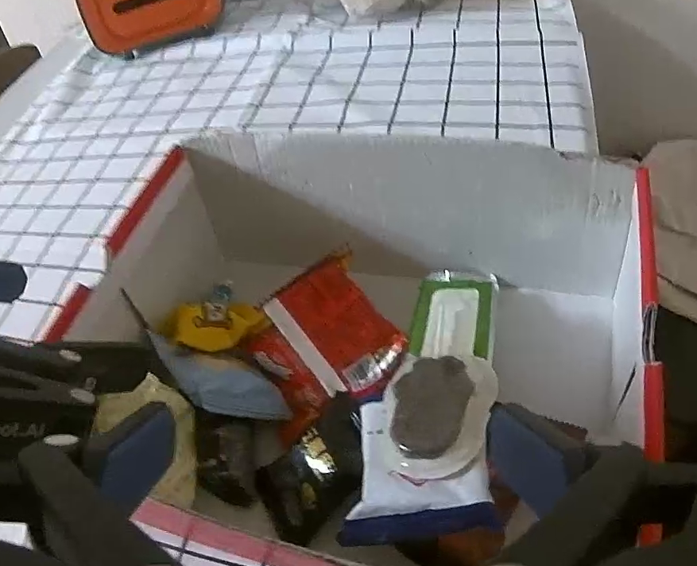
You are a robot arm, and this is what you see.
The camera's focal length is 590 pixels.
### i need the depth for the surface at 394,431
Use cm. Format: JSON
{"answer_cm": 25.0}

### i need the depth for the surface at 25,298
Use cm. Format: JSON
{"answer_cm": 44.8}

### i need the depth for the surface at 632,29
Use cm. Format: JSON
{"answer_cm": 67.2}

### i need the depth for the surface at 299,105
Use cm. Format: JSON
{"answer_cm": 56.3}

### i need the depth for the surface at 343,475
Use cm. Format: JSON
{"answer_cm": 26.7}

